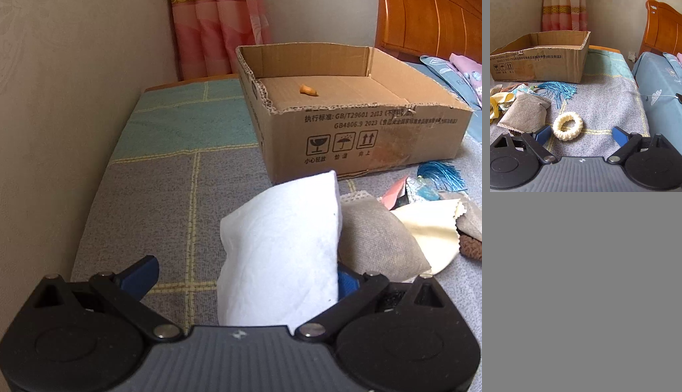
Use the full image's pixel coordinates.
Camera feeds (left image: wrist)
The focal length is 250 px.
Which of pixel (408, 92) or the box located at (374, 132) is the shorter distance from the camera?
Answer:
box located at (374, 132)
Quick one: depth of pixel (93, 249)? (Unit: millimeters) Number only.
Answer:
190
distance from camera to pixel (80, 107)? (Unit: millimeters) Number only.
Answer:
228
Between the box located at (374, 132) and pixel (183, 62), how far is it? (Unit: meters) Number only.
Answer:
0.720
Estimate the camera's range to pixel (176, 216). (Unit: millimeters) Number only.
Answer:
211
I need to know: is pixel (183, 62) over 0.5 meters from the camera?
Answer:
yes
